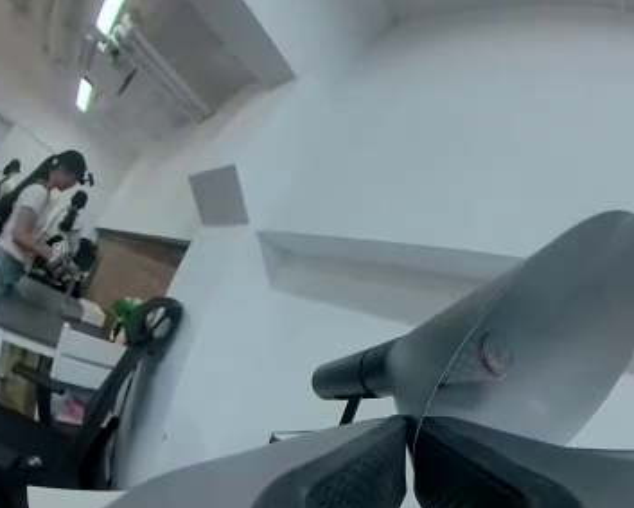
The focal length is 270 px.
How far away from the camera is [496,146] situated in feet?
1.85

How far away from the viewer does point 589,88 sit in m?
0.47

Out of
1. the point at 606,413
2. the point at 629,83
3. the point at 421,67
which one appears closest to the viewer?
the point at 606,413

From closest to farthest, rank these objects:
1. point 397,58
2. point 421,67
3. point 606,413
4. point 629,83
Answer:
point 606,413 < point 629,83 < point 421,67 < point 397,58

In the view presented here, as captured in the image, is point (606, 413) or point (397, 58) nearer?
point (606, 413)

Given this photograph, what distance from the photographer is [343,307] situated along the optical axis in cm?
79.3

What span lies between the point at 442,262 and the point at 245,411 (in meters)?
0.77

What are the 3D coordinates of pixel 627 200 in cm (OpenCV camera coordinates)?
(59.1, -13.4, 30.8)

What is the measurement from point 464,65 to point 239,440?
1528 millimetres

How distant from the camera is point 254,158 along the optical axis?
3.032 feet

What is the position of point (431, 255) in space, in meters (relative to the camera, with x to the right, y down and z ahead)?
(0.258, 0.001, 0.580)

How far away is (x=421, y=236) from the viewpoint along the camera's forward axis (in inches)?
22.14

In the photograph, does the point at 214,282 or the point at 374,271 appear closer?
the point at 374,271

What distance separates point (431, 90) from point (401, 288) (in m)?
0.71

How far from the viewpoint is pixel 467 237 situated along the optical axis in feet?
1.61

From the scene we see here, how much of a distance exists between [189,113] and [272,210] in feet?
8.74

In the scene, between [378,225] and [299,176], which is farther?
[299,176]

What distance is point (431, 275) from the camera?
0.67 metres

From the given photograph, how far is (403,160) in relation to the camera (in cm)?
72.0

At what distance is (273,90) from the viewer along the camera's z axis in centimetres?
115.5

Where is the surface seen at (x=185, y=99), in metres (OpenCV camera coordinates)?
(-1.397, -1.547, 2.680)

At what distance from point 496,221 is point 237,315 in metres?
0.82

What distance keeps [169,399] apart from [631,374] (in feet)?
4.00
